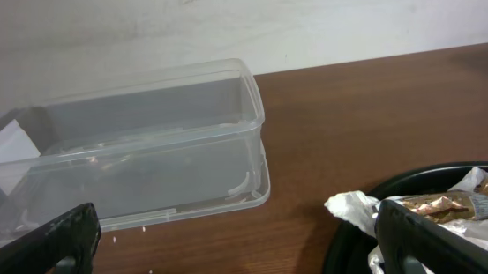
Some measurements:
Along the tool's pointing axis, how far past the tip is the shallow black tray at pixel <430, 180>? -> 0.168 m
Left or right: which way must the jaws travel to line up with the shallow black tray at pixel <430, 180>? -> Right
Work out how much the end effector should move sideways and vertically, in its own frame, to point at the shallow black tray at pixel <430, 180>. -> Right 0.200 m / down 0.120 m
